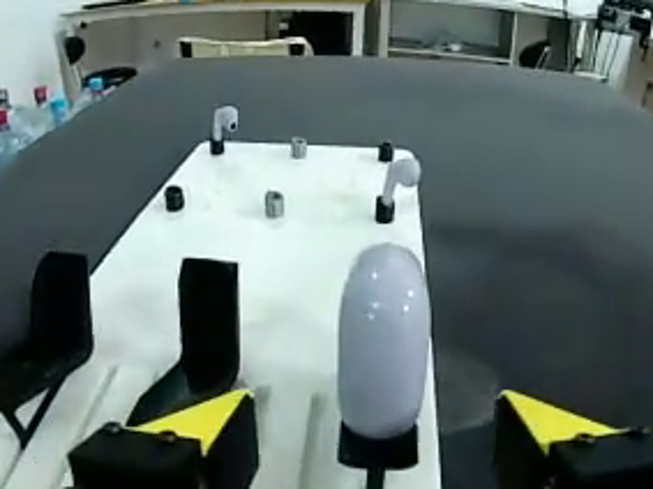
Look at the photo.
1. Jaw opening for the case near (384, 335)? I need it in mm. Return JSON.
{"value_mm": 23}
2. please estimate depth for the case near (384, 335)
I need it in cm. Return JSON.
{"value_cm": 11.6}
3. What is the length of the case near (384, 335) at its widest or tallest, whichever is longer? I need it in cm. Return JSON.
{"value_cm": 5.2}
